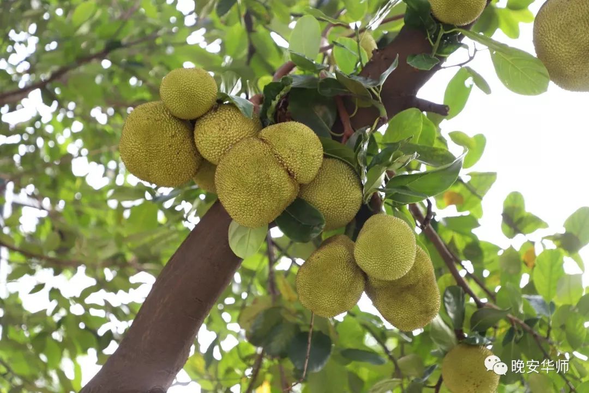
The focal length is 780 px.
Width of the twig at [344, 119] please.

About 0.03 m

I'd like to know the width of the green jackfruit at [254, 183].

About 0.21 m

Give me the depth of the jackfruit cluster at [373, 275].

About 1.95 m

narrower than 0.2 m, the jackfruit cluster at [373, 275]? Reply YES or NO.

NO

